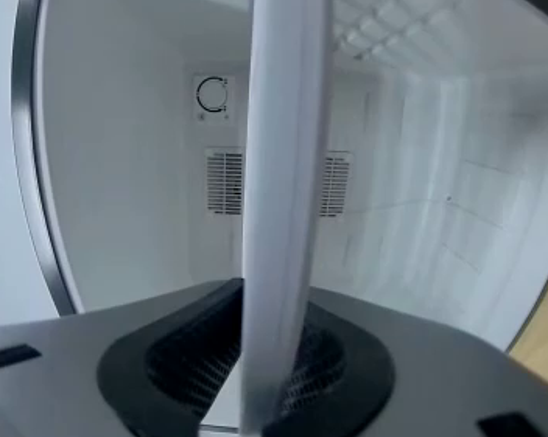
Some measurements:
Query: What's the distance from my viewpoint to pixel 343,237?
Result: Along the camera's viewing axis, pixel 343,237 is 348 millimeters out.
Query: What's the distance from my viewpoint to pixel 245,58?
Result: Along the camera's viewing axis, pixel 245,58 is 233 millimeters out.
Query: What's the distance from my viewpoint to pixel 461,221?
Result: Along the camera's viewing axis, pixel 461,221 is 287 millimeters out.
